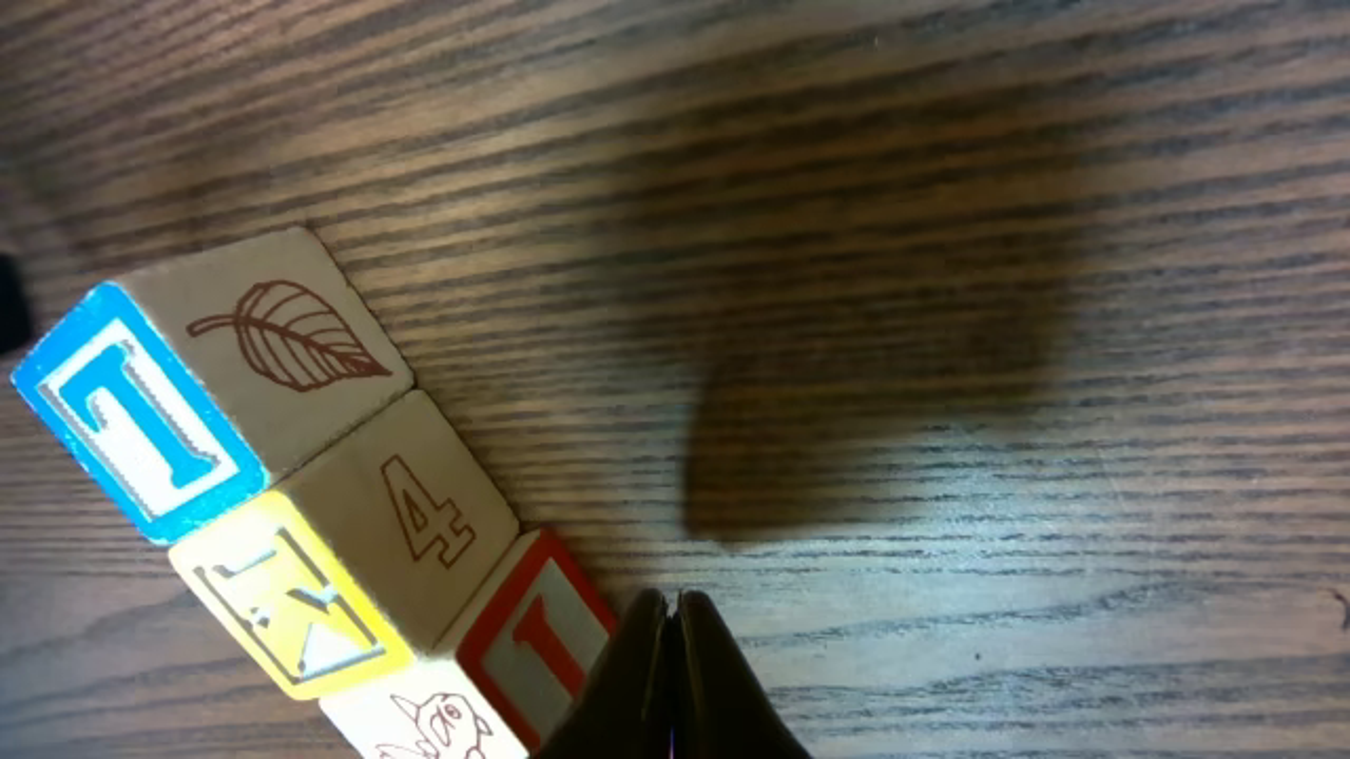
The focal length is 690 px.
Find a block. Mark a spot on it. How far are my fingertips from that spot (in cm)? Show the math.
Where the fingertips would meet: pixel (667, 628), depth ≈ 9.5 cm
Block: pixel (218, 361), depth ≈ 8.3 cm
Ahead = object depth - fingertip depth = 8.3 - 9.5 = -1.2 cm
Right of the fingertips ≈ -5.5 cm
Down from the fingertips ≈ -3.7 cm
Total distance = sqrt(ahead^2 + right^2 + down^2) = sqrt((-1.2)^2 + (-5.5)^2 + (-3.7)^2) = 6.7 cm
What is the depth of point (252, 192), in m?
0.105
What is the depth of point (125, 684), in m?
0.176
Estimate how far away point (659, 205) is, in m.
0.089
